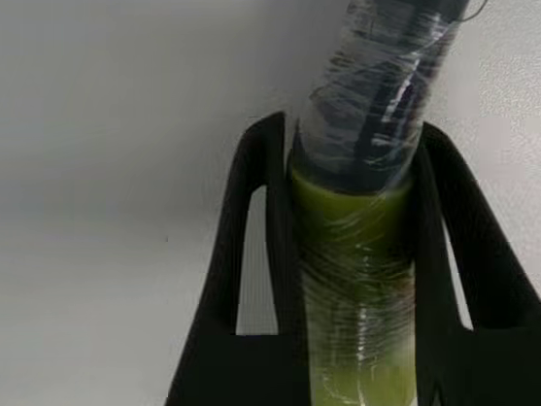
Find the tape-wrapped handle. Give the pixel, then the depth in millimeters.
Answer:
[356,274], 102 millimeters

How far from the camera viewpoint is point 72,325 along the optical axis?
0.15 metres

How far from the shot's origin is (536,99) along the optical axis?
0.12 meters

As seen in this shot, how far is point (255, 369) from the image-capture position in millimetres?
76

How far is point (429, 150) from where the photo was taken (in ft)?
0.36

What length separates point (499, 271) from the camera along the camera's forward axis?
0.09 meters

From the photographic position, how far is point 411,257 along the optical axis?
0.10 m

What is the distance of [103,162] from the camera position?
135 mm

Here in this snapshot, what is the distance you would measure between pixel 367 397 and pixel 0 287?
0.09m

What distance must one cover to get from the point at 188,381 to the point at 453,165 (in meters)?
0.06

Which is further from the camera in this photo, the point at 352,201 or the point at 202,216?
the point at 202,216

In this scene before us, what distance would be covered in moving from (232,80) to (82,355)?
0.08 m

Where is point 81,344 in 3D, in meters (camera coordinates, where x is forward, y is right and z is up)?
(0.153, -0.045, -0.033)

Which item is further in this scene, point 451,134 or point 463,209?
point 451,134

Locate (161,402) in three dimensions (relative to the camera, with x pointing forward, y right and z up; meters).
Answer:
(0.159, -0.027, -0.049)

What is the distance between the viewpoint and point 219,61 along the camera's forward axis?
0.412 ft

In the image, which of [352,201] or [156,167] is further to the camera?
[156,167]
